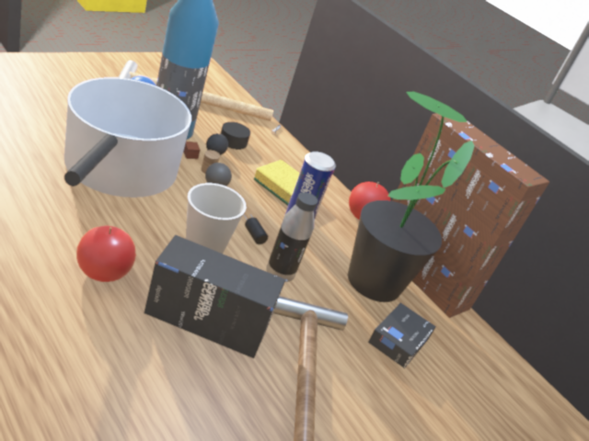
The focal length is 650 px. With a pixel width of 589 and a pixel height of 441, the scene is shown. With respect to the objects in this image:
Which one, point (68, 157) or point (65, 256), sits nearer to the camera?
point (65, 256)

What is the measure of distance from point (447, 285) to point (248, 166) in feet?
1.461

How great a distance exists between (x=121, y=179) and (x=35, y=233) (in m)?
0.167

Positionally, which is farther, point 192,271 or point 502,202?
point 502,202

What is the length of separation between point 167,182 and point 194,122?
196 millimetres

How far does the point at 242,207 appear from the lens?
1004 mm

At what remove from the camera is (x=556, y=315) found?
52.98 inches

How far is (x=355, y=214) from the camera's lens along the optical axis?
3.946 ft

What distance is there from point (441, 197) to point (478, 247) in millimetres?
100

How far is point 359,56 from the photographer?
65.47 inches

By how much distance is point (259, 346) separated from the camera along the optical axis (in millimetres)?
889

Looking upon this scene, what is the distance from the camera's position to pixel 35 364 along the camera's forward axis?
77.8 centimetres

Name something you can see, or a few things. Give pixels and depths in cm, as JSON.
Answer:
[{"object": "block", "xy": [191, 150], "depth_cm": 121.6}, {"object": "hammer", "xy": [307, 357], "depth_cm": 87.8}]

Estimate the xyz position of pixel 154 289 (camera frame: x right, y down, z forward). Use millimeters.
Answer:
(-185, 92, 862)

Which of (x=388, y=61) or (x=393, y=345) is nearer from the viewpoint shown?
(x=393, y=345)

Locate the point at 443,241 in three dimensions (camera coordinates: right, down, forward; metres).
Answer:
(0.240, 0.033, 1.056)

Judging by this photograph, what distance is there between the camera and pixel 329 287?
3.440 ft

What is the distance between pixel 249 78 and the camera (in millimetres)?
3108
